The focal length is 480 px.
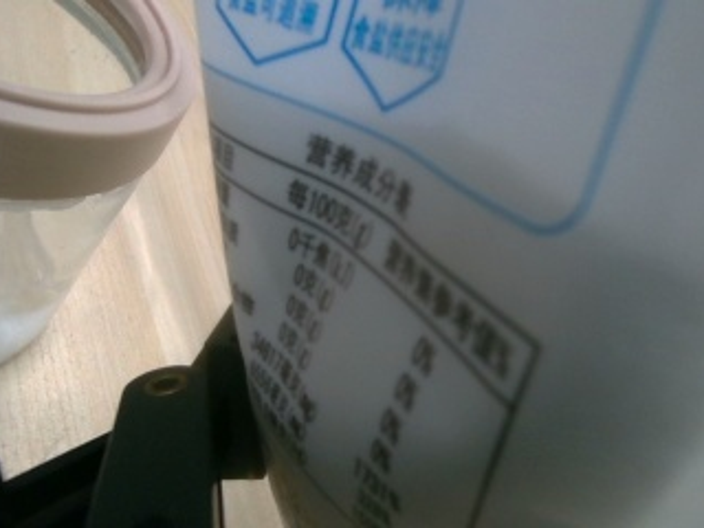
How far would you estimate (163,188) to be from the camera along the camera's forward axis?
20.7 centimetres

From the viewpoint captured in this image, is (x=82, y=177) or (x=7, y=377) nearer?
(x=82, y=177)

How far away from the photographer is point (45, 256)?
0.337ft

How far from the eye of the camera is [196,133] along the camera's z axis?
0.24m

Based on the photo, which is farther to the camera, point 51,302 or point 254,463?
point 51,302

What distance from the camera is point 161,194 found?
0.670ft

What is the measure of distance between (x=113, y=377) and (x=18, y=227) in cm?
7.2

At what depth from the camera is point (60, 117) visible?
0.07 metres

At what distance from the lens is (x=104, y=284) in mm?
163

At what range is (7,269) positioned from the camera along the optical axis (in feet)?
0.33

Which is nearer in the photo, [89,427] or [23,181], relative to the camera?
[23,181]

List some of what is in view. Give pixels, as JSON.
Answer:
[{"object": "bag", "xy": [522, 240]}]

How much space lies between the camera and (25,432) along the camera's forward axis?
4.90 inches

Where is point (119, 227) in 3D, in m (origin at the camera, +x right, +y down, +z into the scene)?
(-0.086, -0.013, 0.181)

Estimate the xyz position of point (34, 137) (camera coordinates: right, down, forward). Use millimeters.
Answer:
(-45, -18, 69)

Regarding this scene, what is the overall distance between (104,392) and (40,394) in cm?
1.6
